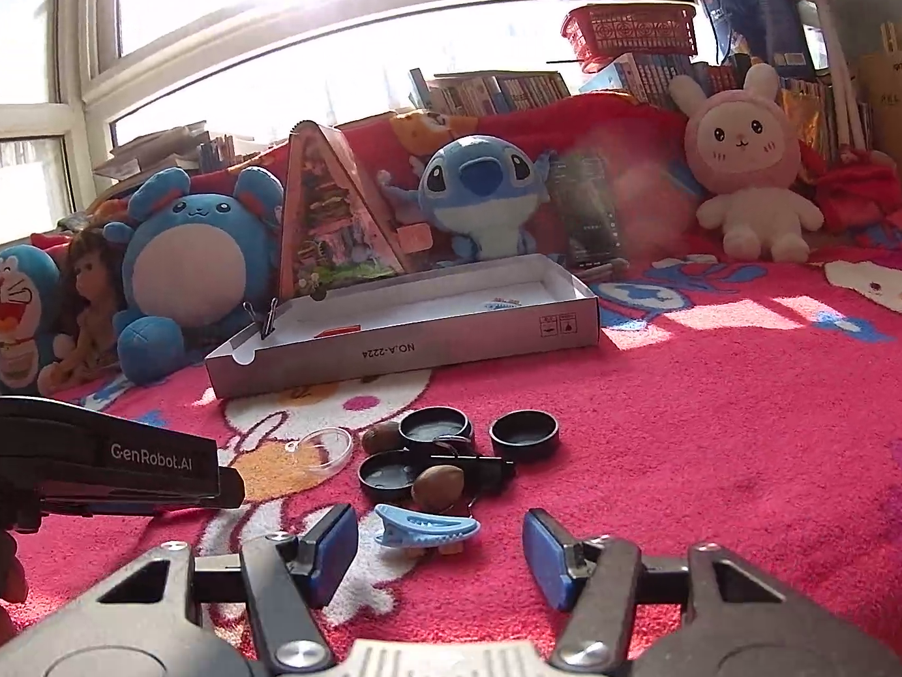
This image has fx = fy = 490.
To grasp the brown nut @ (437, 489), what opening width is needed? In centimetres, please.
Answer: Roughly 2.3 centimetres
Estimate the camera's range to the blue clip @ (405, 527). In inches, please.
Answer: Roughly 6.7 inches
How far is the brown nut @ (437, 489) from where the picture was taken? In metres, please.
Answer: Roughly 0.195 metres
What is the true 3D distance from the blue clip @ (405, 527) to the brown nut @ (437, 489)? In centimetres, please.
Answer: Roughly 2.8 centimetres
